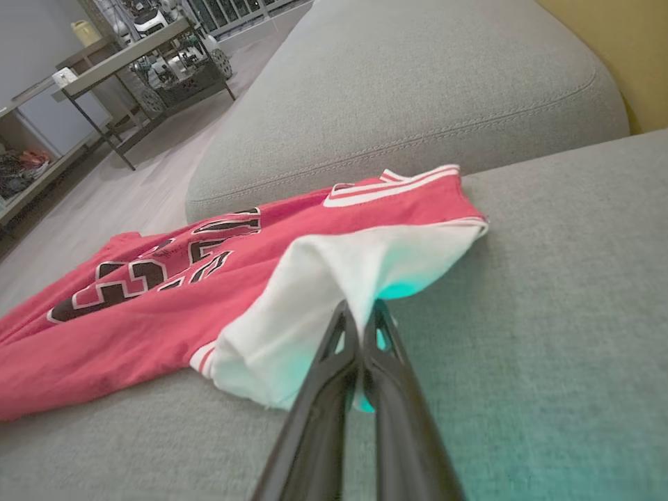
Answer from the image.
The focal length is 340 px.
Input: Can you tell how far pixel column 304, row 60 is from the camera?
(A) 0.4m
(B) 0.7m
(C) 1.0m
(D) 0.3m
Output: B
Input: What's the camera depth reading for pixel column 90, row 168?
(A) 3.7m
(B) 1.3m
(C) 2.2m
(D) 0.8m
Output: C
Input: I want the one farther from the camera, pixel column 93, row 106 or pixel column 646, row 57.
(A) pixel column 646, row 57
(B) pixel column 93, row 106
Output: B
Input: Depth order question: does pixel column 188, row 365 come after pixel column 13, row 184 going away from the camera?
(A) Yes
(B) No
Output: B
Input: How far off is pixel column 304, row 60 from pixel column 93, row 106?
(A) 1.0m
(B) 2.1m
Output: B
